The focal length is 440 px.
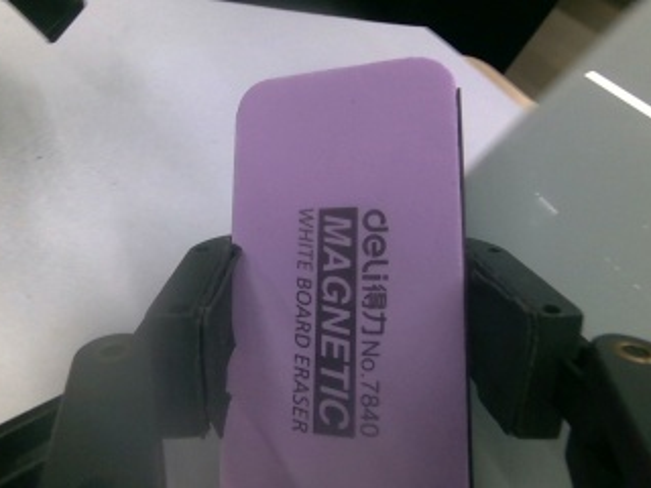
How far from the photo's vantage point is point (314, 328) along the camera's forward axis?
0.261ft

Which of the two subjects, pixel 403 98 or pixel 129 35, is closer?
pixel 403 98

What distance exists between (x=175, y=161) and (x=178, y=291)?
136mm

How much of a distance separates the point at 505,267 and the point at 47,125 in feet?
0.630

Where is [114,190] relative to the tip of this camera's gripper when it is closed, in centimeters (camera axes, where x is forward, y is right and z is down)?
(5.9, -8.7, -2.8)

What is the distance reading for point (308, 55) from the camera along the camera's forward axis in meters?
0.313

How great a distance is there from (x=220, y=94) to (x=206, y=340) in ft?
0.676

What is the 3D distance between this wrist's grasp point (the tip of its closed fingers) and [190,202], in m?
0.093

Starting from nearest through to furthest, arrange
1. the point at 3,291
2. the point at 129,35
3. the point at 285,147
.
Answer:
the point at 285,147
the point at 3,291
the point at 129,35

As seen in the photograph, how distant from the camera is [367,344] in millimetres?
77

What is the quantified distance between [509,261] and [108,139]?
175 mm

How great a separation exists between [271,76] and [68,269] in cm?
18.4

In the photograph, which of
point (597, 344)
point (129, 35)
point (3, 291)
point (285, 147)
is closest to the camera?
point (597, 344)

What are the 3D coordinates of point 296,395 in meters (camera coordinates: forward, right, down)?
(0.078, -0.005, 0.027)

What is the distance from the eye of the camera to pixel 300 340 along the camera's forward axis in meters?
0.080

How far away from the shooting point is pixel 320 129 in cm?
8.7

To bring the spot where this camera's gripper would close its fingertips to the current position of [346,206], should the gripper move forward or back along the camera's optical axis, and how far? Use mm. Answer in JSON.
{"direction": "back", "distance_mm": 30}

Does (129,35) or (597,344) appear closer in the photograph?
(597,344)

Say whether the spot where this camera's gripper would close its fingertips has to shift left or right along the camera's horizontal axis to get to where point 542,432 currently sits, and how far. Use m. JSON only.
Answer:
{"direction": "right", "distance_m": 0.032}

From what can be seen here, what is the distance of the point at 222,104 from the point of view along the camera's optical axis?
0.237 m

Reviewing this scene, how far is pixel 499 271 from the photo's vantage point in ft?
0.261

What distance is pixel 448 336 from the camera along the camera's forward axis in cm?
7.5

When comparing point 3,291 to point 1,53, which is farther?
point 1,53

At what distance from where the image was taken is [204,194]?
0.187 m

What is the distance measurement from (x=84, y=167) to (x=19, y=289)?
6.2 centimetres

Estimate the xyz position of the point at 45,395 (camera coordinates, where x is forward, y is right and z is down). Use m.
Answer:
(0.115, -0.076, 0.041)

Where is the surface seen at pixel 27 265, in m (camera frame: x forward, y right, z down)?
(0.138, -0.097, 0.007)
